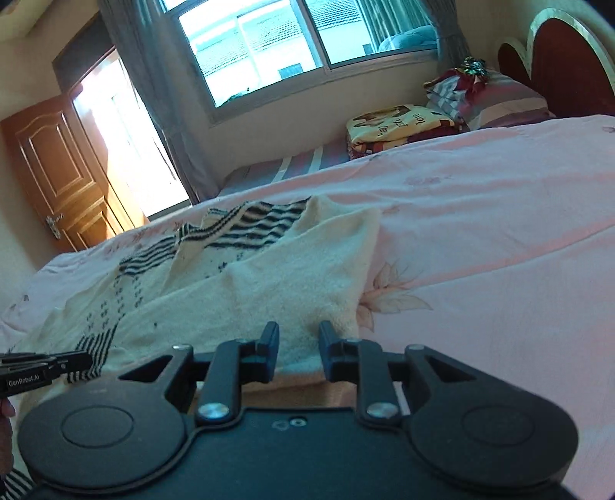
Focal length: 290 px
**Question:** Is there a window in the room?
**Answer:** Yes, there is a window on the back wall.

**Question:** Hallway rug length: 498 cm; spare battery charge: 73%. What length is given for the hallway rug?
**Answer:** 498 cm

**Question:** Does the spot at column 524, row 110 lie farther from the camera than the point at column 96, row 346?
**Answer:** yes

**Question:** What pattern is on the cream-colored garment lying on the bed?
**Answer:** It has dark stripes and small dark marks on a cream background.

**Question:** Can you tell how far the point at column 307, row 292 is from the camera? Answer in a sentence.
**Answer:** The point at column 307, row 292 lies at roughly 21.3 centimetres from the camera.

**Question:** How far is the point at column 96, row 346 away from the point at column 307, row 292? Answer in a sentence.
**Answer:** The distance separating the point at column 96, row 346 and the point at column 307, row 292 is roughly 26.0 centimetres.

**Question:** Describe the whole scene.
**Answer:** A cream garment with dark markings lies on a bed with a pale pink sheet, with a black gripper in front of it. Behind the bed there is a window with grey curtains, and a brown wooden door stands open on the left. Folded fabric and a striped cushion or pillow sit near the far side of the room.

